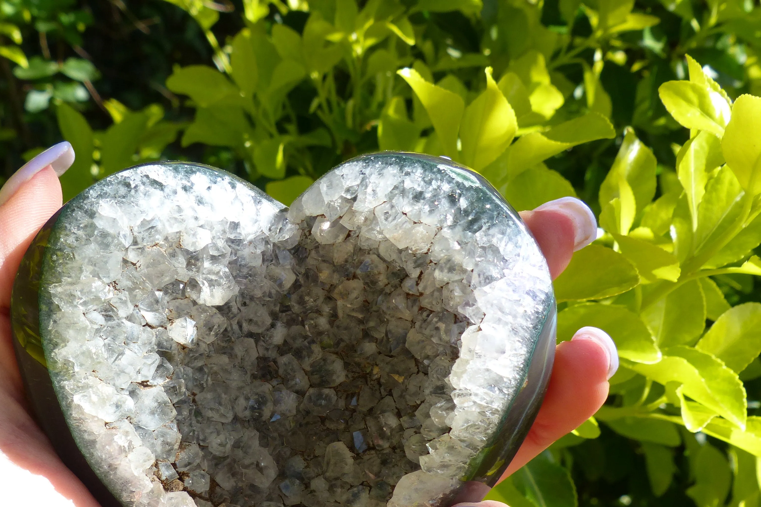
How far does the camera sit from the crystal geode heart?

~26.4cm

